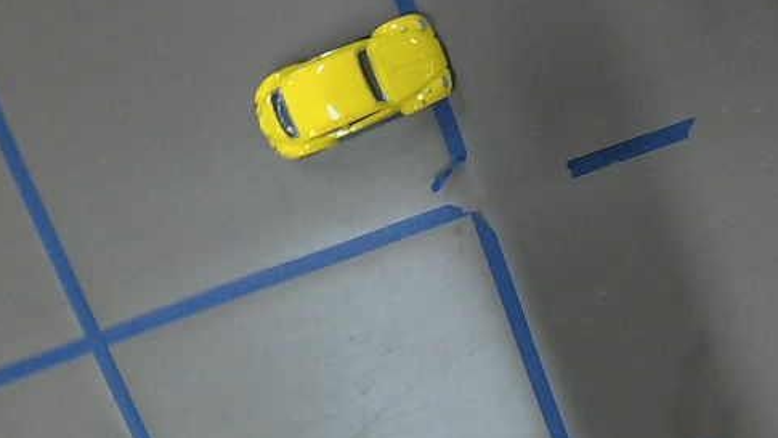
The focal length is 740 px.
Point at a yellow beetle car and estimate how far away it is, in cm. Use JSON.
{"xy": [387, 76], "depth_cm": 38.9}
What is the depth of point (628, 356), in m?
0.443
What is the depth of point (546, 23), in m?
0.411
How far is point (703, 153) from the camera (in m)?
0.421
